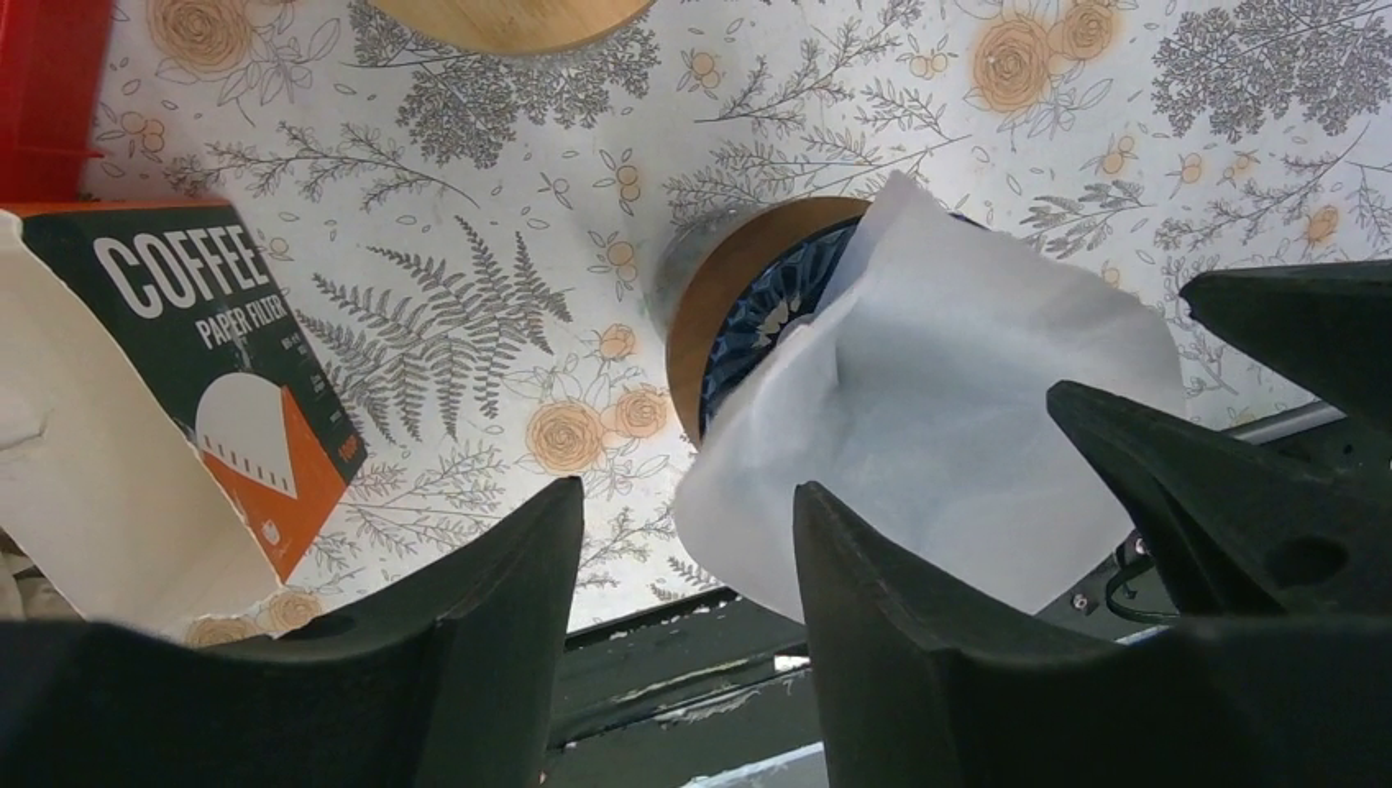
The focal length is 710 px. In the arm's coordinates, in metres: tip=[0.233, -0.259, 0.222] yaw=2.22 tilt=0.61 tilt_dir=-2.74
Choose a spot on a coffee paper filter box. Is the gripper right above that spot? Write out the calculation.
Coffee paper filter box: pixel (230, 361)
Where the gripper would land: (622, 318)
Gap right in the image ≈ -0.150 m
Gap up in the image ≈ 0.001 m
Image right, in the arm's axes = (cos(yaw), sin(yaw)) = (cos(2.22), sin(2.22)) = (-0.605, 0.797)
Image up, in the arm's axes = (-sin(yaw), cos(yaw)) = (-0.797, -0.605)
Move = gap right × image right + gap up × image up = -0.150 × (-0.605, 0.797) + 0.001 × (-0.797, -0.605) = (0.090, -0.120) m
Target = tip + move = (0.233, -0.259) + (0.090, -0.120) = (0.323, -0.379) m
Length of the move = √(0.090² + (-0.120)²) = 0.150 m
Lined up (within 0.02 m)? 0.150 ≥ 0.02, so no
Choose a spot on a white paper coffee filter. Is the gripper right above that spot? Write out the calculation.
White paper coffee filter: pixel (934, 427)
Where the gripper would land: (622, 318)
Gap right in the image ≈ 0.063 m
Gap up in the image ≈ 0.006 m (as if seen from straight overhead; perspective puts the point's pixel below the landing spot)
Image right, in the arm's axes = (cos(yaw), sin(yaw)) = (cos(2.22), sin(2.22)) = (-0.605, 0.797)
Image up, in the arm's axes = (-sin(yaw), cos(yaw)) = (-0.797, -0.605)
Move = gap right × image right + gap up × image up = 0.063 × (-0.605, 0.797) + 0.006 × (-0.797, -0.605) = (-0.043, 0.047) m
Target = tip + move = (0.233, -0.259) + (-0.043, 0.047) = (0.190, -0.212) m
Length of the move = √((-0.043)² + 0.047²) = 0.064 m
Lined up (within 0.02 m)? 0.064 ≥ 0.02, so no
